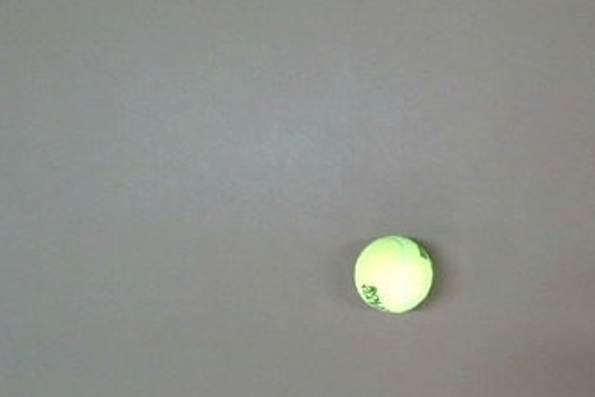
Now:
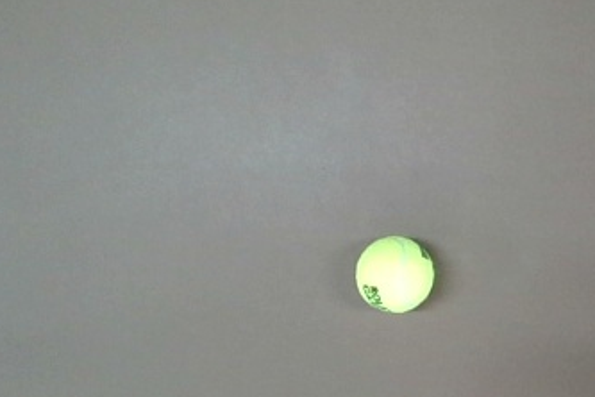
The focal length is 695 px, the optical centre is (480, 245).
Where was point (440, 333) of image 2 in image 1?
[439, 333]
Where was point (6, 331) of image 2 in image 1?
[5, 331]
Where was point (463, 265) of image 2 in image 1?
[462, 265]
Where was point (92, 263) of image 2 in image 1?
[91, 263]
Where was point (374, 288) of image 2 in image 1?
[373, 288]
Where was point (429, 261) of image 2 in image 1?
[428, 261]
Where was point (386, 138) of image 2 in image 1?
[385, 138]
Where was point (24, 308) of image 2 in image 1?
[23, 308]
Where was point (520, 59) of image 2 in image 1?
[519, 59]
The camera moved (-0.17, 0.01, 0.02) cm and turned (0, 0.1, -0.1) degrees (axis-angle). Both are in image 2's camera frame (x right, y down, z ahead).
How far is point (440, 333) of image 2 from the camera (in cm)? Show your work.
Same point in image 1: (439, 333)
Lens distortion: small
With the camera's turn undone = (439, 333) rotated by (0, -0.1, 0.1) degrees = (438, 333)
Shift in x = 438 − 440 = -2 px, too small to triangulate
Depth by eye ≈ 65.6 cm
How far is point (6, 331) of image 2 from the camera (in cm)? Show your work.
Same point in image 1: (5, 331)
Lens distortion: too large to triangulate
Depth by eye ≈ 66.8 cm
